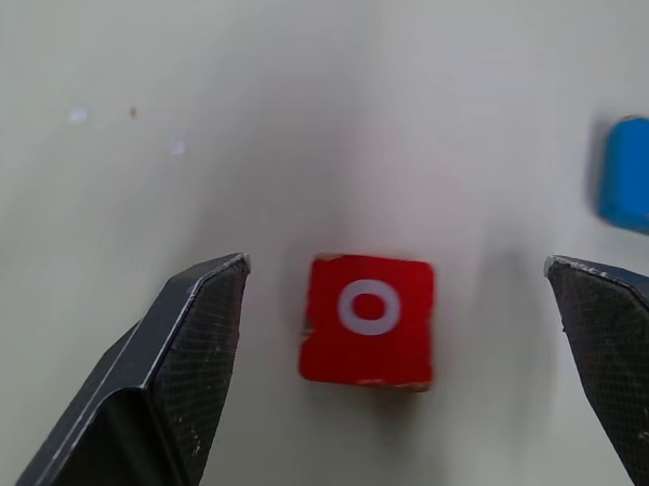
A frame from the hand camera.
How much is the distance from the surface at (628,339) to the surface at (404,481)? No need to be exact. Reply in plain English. About 2 in apart.
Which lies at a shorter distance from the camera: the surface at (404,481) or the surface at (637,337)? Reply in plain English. I'd say the surface at (637,337).
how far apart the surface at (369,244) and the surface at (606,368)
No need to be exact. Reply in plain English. It's about 2 in.
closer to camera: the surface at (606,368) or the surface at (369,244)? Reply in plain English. The surface at (606,368) is closest.
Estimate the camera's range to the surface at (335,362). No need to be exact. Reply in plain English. 4 in from the camera.
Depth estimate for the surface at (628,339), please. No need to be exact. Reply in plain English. It's 3 in away.
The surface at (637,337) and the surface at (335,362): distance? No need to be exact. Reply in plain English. They're about 2 in apart.
